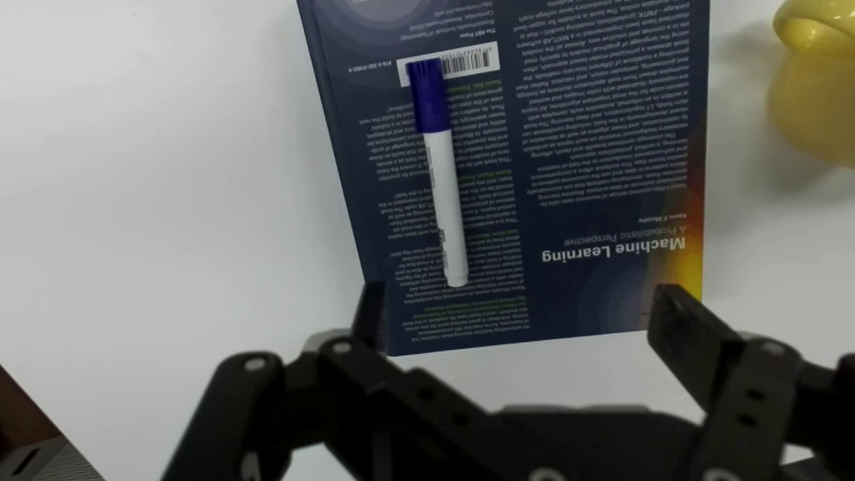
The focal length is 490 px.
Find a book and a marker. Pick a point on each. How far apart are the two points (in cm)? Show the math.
Book: at (574, 74), depth ≈ 26.4 cm
Marker: at (423, 71), depth ≈ 25.9 cm
Gap in the image plane ≈ 8.2 cm
Depth gap = 26.4 - 25.9 = 0.5 cm
Distance = √(gap in the image plane² + depth gap²) = √(8.2² + 0.5²) = 8.2 cm
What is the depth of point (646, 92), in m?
0.264
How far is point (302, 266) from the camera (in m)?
0.368
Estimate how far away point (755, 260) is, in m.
0.338
